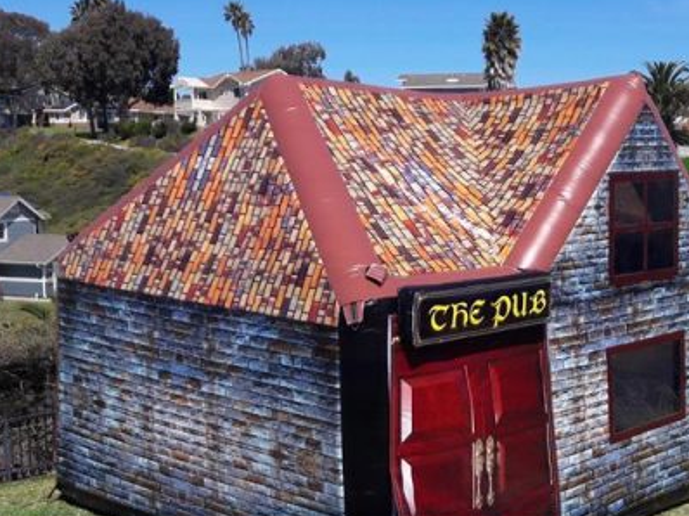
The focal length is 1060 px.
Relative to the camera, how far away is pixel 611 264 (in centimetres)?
1207

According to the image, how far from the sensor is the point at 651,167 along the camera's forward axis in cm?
1266

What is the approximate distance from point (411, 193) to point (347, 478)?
342 cm

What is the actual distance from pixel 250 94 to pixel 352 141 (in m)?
1.58

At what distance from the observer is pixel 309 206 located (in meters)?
10.9

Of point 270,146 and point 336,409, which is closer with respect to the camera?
point 336,409

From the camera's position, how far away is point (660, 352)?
12794 mm

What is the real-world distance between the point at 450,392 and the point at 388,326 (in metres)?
0.99

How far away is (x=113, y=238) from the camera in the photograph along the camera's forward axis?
1332 cm

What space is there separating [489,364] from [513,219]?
193cm

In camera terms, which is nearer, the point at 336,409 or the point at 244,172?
the point at 336,409

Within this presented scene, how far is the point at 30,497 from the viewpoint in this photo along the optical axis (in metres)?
14.8

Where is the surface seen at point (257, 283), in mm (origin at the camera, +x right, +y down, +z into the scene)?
(-878, 261, 10921)

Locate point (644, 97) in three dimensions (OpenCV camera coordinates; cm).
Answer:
(367, -196, 1284)

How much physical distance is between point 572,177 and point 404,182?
6.20ft

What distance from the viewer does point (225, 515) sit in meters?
11.6

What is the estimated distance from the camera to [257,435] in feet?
36.1

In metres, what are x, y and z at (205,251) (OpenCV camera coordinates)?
(-1.51, -0.06, 11.88)

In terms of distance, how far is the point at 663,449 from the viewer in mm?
12842

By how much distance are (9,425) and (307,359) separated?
24.6ft

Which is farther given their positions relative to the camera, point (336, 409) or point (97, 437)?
point (97, 437)
